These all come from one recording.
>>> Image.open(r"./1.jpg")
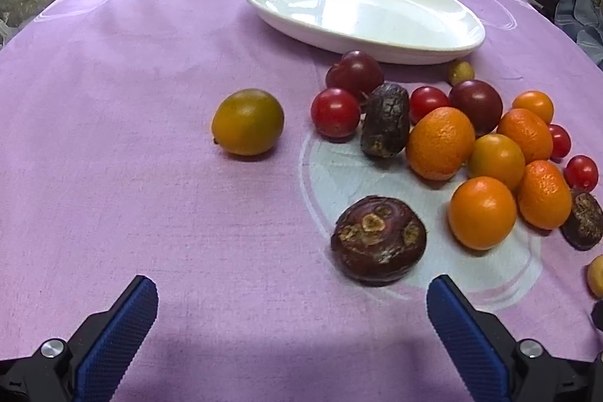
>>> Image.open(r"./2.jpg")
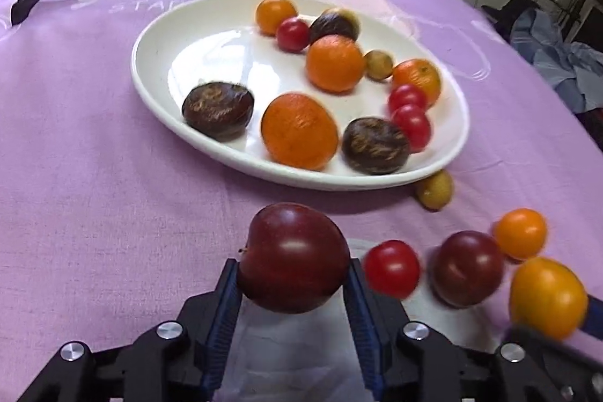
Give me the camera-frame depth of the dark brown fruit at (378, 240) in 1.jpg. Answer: 0.135 meters.
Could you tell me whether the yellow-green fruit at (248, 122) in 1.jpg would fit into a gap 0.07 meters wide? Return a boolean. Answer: True
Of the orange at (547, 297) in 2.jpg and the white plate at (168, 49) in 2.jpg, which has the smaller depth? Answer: It's the orange.
